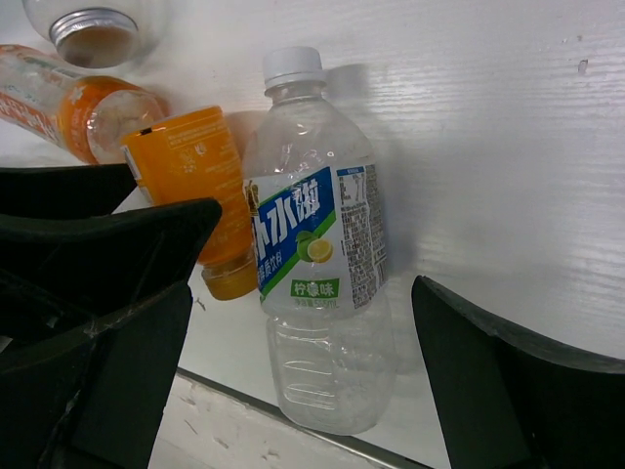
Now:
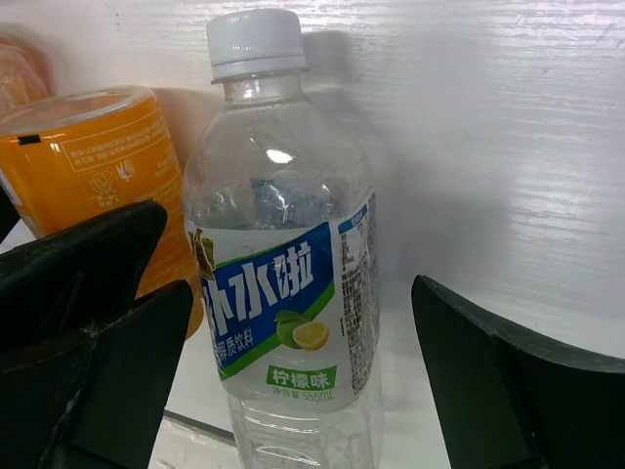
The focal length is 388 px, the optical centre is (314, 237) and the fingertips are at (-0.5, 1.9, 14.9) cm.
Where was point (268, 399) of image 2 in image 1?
[291, 311]
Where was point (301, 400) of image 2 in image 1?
[314, 307]
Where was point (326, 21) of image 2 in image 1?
[344, 58]
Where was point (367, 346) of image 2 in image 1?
[366, 273]
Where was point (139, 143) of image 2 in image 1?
[208, 131]
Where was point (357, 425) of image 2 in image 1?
[360, 340]
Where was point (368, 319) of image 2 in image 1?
[369, 255]
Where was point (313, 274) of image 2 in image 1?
[320, 202]
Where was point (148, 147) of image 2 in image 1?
[215, 135]
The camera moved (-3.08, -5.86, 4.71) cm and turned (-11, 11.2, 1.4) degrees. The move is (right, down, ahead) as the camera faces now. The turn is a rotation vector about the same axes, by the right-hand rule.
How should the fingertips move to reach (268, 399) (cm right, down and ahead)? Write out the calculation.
In image 1: (291, 311)
Lens distortion: small
Without the rotation = (291, 311) rotated by (11, -11.2, -1.4) degrees = (215, 238)
Shift in y = 238 - 399 = -161 px
Pixels from centre = 238 - 237 = 1 px
Depth = (focal length · move down - pixels from centre · move ahead) / shift = (388 · (-5.86) - 1 · 4.71) / (-161) = (-2273.68 - 4.71) / (-161) = -2278.39 / (-161) = 14.2 cm
Right of the camera = (x - centre x) · depth / focal length = (268 - 314) · 14.2 / 388 = -1.7 cm
Down from the camera = (y - centre y) · depth / focal length = (399 - 237) · 14.2 / 388 = 5.9 cm
From the fingertips = (right, down, depth) - fingertips = (-1.7, 5.9, 14.2) - (-0.5, 1.9, 14.9) = (-1.2, 4.0, -0.7) cm
Would the fingertips close on that exact spot? no
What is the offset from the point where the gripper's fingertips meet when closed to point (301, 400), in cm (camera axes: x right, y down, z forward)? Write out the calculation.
In image 1: (314, 307)
Lens distortion: small
Without the rotation = (314, 307) rotated by (11, -11.2, -1.4) degrees = (238, 233)
Shift in y = 233 - 400 = -167 px
Pixels from centre = 233 - 237 = -4 px
Depth = (focal length · move down - pixels from centre · move ahead) / shift = (388 · (-5.86) - (-4) · 4.71) / (-167) = (-2273.68 - (-18.84)) / (-167) = -2254.84 / (-167) = 13.5 cm
Right of the camera = (x - centre x) · depth / focal length = (301 - 314) · 13.5 / 388 = -0.5 cm
Down from the camera = (y - centre y) · depth / focal length = (400 - 237) · 13.5 / 388 = 5.7 cm
From the fingertips = (right, down, depth) - fingertips = (-0.5, 5.7, 13.5) - (-0.5, 1.9, 14.9) = (0.0, 3.8, -1.4) cm
Would the fingertips close on that exact spot? maybe
